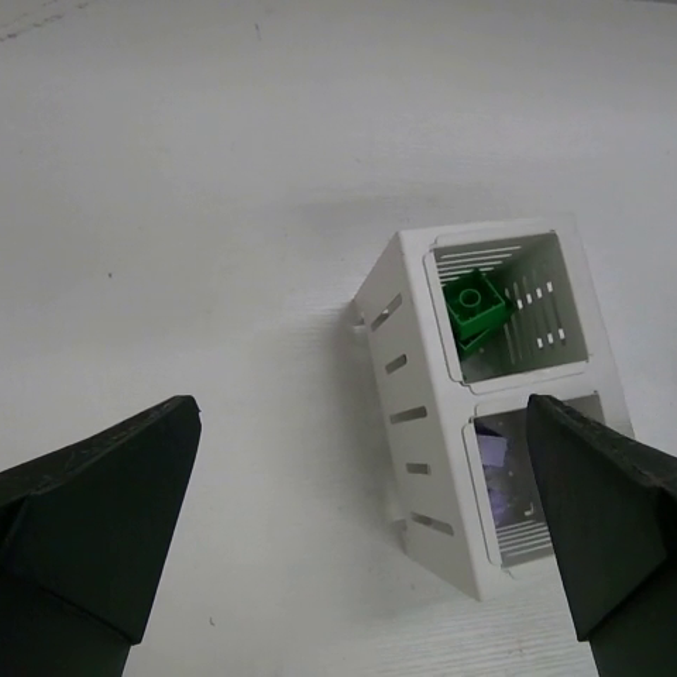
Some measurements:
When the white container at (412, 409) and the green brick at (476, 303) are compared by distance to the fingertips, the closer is the white container.
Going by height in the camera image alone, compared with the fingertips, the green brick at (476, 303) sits higher.
